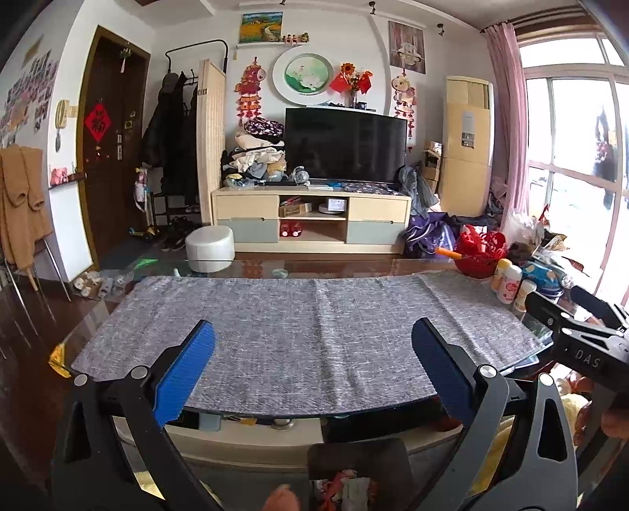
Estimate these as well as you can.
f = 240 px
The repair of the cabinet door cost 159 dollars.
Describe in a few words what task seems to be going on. Unclear; grippers poised over a table
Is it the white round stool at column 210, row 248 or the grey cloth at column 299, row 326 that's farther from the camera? It would be the white round stool.
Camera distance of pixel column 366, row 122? It's roughly 6.1ft from the lens.
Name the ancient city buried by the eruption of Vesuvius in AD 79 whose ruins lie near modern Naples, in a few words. Pompeii
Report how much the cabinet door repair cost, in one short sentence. The cabinet door repair cost 159 dollars.
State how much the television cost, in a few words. Can't tell from the photo
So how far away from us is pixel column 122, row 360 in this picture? About 1.0ft.
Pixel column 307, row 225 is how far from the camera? Maybe 6.5ft.
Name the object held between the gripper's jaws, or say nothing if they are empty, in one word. Nothing
